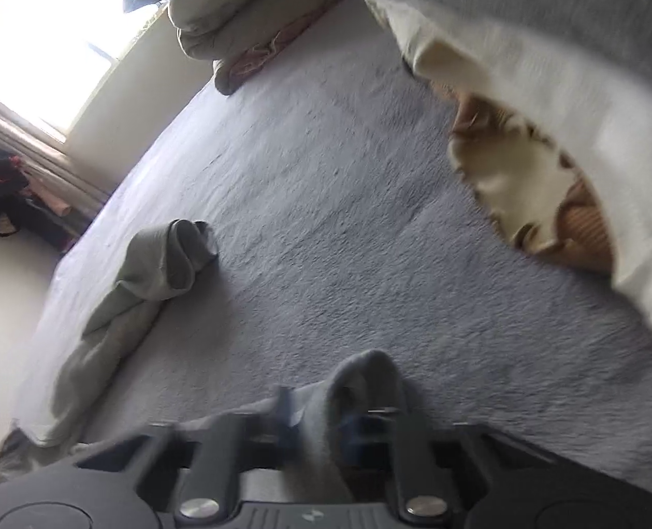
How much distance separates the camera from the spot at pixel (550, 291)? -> 131 mm
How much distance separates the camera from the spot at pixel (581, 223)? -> 111 mm
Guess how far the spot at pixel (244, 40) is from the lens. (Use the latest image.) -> 740 mm
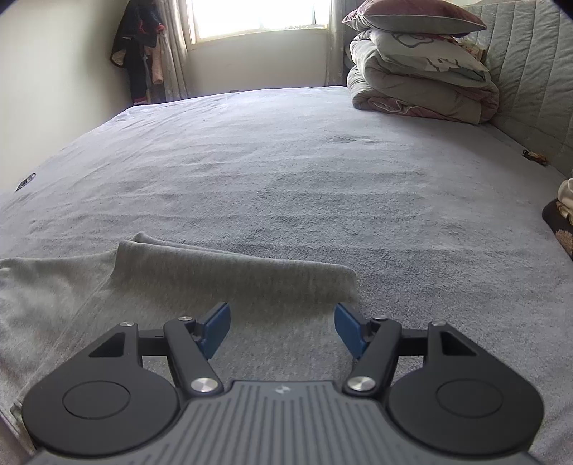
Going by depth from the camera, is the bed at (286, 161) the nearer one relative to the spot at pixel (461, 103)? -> yep
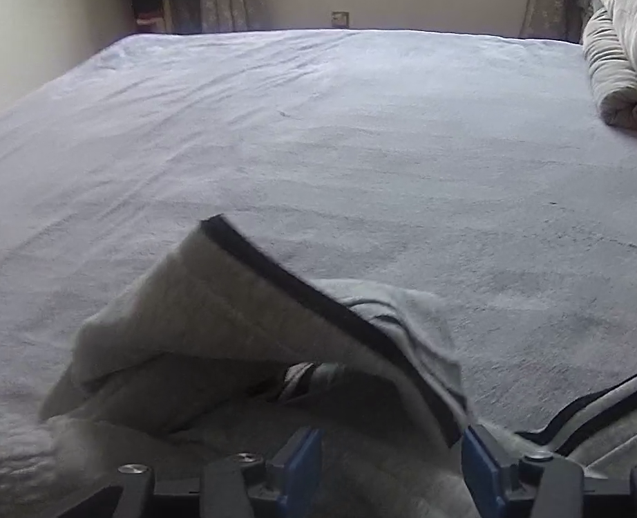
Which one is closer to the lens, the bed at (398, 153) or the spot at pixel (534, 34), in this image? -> the bed at (398, 153)
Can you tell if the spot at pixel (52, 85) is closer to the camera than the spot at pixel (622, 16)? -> nope
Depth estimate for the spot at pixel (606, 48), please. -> 817 mm
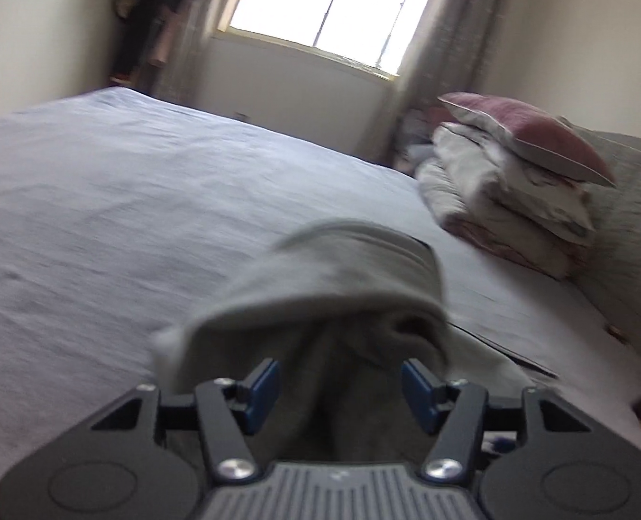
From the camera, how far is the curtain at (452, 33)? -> 1982 mm
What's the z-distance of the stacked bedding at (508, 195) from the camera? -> 848 mm
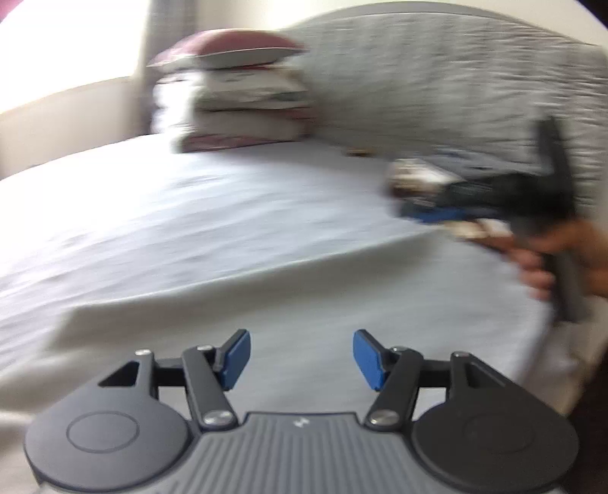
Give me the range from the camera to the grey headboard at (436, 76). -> 659 mm
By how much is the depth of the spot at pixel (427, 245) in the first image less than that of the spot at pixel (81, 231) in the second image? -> 141 mm
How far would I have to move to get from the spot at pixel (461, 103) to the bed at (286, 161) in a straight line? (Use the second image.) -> 711 mm
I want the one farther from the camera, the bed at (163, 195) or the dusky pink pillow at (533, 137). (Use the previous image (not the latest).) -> the dusky pink pillow
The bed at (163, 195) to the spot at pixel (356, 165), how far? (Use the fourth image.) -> 944 mm
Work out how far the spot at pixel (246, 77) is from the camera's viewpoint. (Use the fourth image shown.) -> 2260 mm
